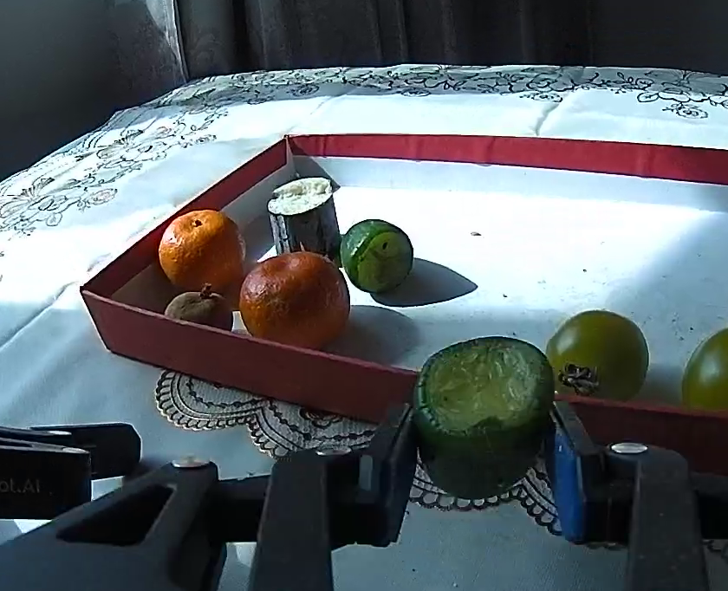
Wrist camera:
Input: Which is nearest the camera out of the surface at <148, 70> and the surface at <580, 342>? Reply in plain English.
Output: The surface at <580, 342>, by the look of it.
Input: If you measured from the camera, would the surface at <692, 61> or the surface at <646, 545> be closer? Reply in plain English.
Output: I'd say the surface at <646, 545>.
Input: Say how far the surface at <540, 224> is from the surface at <580, 342>. (Unit: mm) Reply in plain English.
Output: I'd say 133 millimeters.
Input: Checking: how far is the surface at <295, 118> from the surface at <347, 392> in mm? Reply in plain English.
Output: roughly 375 millimeters
Input: how far between the surface at <692, 61> and the surface at <148, 70>
(Unit: mm) Reply in plain English.
Output: Roughly 965 millimeters.
Input: Tell me how far into the scene the surface at <347, 392> sits, measured from the camera. (Unit: mm) Reply in plain English.
Output: It's 219 millimeters away.
